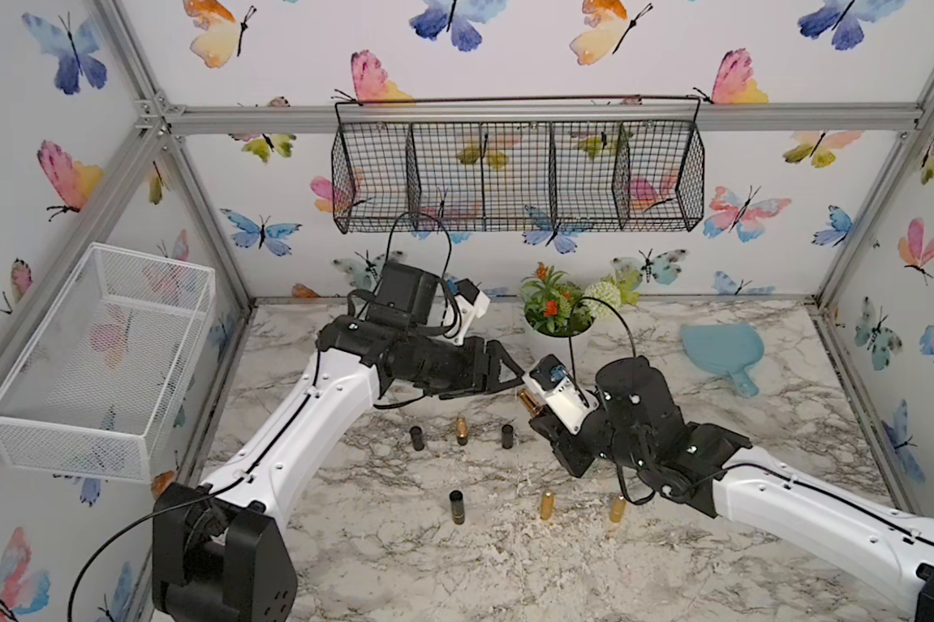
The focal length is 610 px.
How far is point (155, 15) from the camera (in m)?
0.858
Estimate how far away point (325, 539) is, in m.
0.923
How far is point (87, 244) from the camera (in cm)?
74.6
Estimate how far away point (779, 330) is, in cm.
118.8
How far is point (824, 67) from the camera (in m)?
0.908
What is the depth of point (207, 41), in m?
0.881
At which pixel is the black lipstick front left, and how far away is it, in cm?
(458, 511), 90.5 cm
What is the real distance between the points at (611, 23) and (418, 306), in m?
0.522
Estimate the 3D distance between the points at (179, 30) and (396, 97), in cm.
31.0
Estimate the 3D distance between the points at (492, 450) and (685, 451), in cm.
46.8
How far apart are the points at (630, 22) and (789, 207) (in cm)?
46.6
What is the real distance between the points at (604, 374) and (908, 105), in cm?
73.9
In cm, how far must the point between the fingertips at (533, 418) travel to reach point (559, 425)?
9.7
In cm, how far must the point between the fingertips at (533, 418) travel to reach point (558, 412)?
10.3
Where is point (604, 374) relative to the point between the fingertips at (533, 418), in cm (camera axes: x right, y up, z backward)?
6.7, 6.3, 16.5
